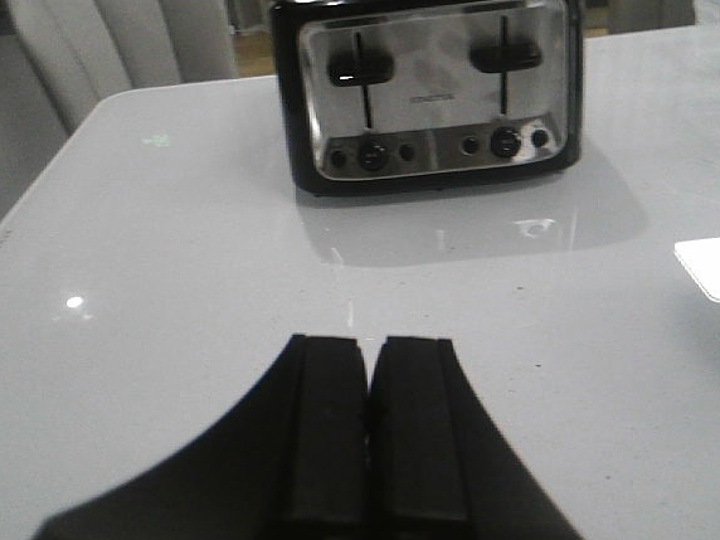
**please estimate depth for point (x=432, y=295)
Options: 26.7 centimeters | 44.6 centimeters | 16.0 centimeters**
44.6 centimeters

**Estimate depth: point (x=316, y=78).
Options: 23.5 centimeters | 16.3 centimeters | 34.1 centimeters | 49.3 centimeters**
49.3 centimeters

**Compute the depth difference, point (x=147, y=283) minus point (x=397, y=320).
Options: 10.7 centimeters | 6.8 centimeters | 26.7 centimeters | 16.9 centimeters**
6.8 centimeters

